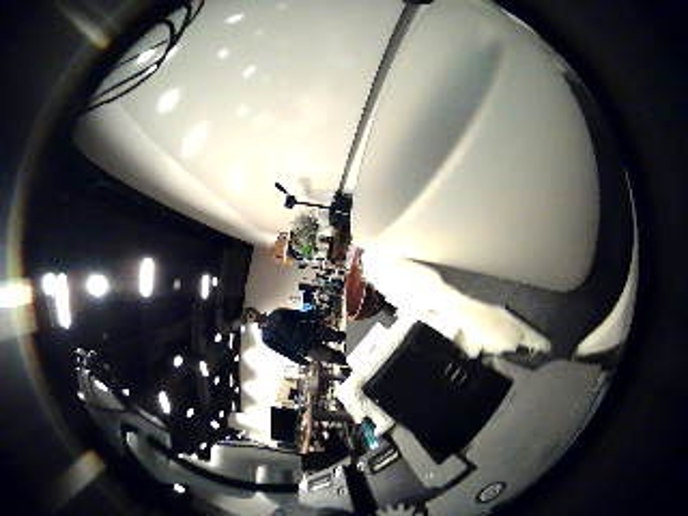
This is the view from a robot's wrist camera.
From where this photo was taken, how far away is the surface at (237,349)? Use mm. about 4944 mm
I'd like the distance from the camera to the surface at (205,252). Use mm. about 3629 mm
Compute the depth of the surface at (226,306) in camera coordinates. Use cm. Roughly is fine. about 458 cm
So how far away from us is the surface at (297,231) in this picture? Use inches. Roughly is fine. about 59 in
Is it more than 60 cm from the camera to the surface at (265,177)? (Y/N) Y
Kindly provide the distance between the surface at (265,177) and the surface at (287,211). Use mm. about 642 mm
